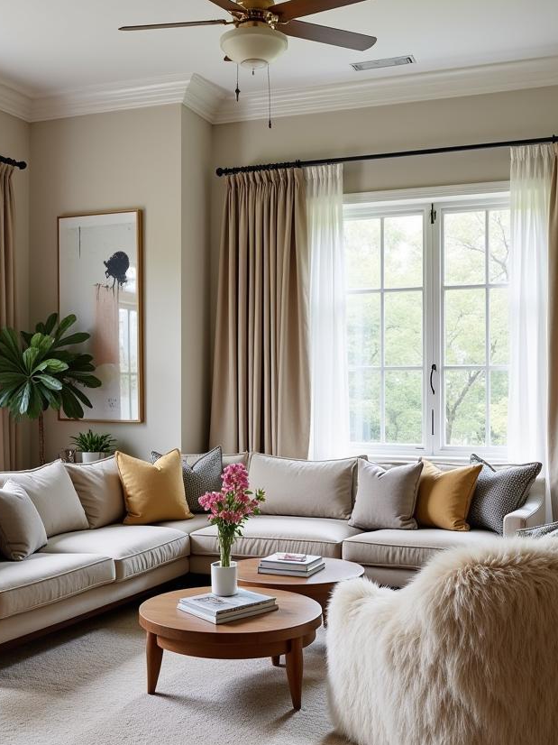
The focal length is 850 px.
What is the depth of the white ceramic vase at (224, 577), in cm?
341.0
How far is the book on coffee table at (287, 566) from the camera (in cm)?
388.3
